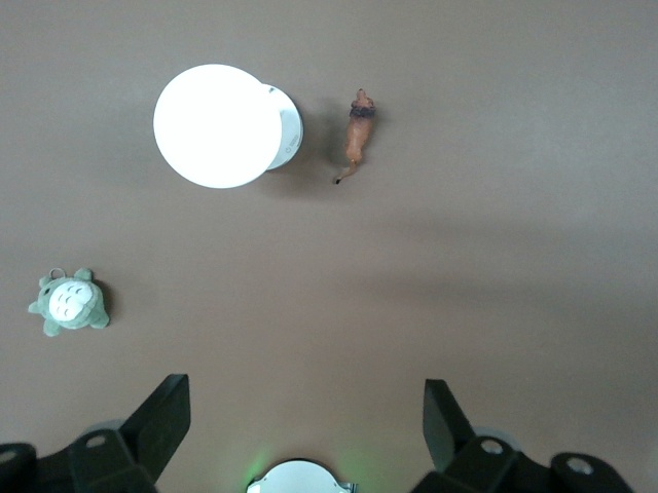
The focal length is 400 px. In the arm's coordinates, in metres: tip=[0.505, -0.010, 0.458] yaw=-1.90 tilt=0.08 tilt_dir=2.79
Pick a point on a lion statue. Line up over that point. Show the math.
Lion statue: pixel (357, 137)
Where the gripper would land: (326, 241)
Gap right in the image ≈ 0.046 m
Gap up in the image ≈ 0.150 m
Image right, in the arm's axes = (cos(yaw), sin(yaw)) = (cos(-1.90), sin(-1.90)) = (-0.323, -0.946)
Image up, in the arm's axes = (-sin(yaw), cos(yaw)) = (0.946, -0.323)
Move = gap right · image right + gap up · image up = 0.046 · (-0.323, -0.946) + 0.150 · (0.946, -0.323) = (0.127, -0.092) m
New position = tip + move = (0.505, -0.010) + (0.127, -0.092) = (0.632, -0.102) m
Length of the move = √(0.127² + (-0.092)²) = 0.157 m
Already lined up (within 0.02 m)? 0.157 ≥ 0.02, so no
